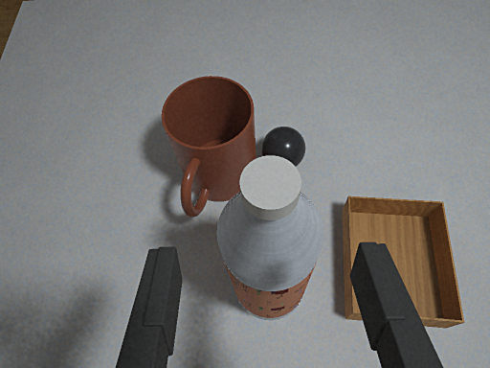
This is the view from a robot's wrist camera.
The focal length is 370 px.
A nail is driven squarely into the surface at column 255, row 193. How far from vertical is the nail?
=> Roughly 0 degrees.
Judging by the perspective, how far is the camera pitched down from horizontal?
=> Roughly 61 degrees.
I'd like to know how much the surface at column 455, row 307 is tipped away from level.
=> Roughly 89 degrees.
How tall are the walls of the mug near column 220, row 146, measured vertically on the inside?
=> Roughly 4.1 inches.
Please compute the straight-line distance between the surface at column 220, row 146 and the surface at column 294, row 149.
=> Roughly 4.0 inches.
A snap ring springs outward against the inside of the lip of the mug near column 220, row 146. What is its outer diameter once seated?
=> Roughly 3.2 inches.
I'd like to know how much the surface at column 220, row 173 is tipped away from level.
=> Roughly 89 degrees.
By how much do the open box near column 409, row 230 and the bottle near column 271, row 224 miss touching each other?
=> Roughly 1.5 inches.
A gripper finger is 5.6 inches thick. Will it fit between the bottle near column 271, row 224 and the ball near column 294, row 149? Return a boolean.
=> False
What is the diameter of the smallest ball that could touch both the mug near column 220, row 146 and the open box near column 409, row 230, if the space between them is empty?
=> Roughly 4.1 inches.
